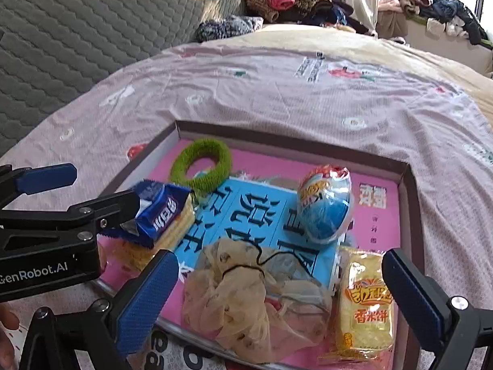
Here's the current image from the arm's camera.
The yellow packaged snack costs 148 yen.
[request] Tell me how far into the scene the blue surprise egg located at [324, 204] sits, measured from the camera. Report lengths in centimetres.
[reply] Roughly 18.3 centimetres
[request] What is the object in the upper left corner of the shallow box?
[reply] A fuzzy green ring
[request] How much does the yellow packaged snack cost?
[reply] It costs 148 yen.
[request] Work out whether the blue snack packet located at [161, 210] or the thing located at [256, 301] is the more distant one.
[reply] The blue snack packet
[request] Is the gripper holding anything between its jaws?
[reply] No, the jaws are open and not gripping anything.
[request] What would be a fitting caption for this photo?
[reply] Open gripper over a box of snacks and trinkets
